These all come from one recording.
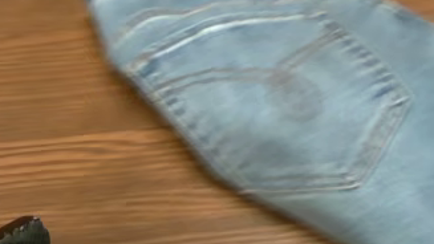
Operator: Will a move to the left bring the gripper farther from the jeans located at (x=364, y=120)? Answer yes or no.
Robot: Yes
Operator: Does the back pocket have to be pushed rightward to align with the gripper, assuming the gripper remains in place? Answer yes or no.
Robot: No
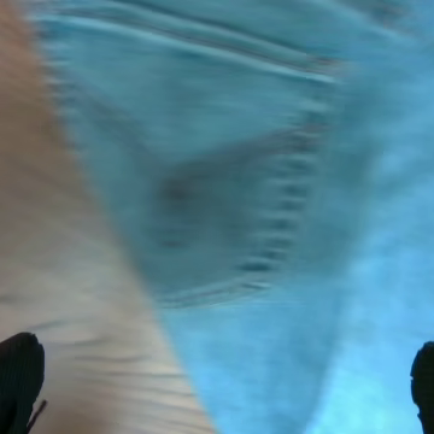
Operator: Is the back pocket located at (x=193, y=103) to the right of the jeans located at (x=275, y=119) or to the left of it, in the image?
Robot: Left
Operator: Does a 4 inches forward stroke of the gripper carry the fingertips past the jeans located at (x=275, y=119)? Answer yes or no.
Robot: No
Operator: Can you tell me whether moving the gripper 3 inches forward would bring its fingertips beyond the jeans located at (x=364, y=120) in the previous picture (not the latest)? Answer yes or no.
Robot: No
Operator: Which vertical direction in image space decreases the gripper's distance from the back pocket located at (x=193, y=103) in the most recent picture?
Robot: Up
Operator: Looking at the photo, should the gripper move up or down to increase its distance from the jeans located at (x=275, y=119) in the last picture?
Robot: Down
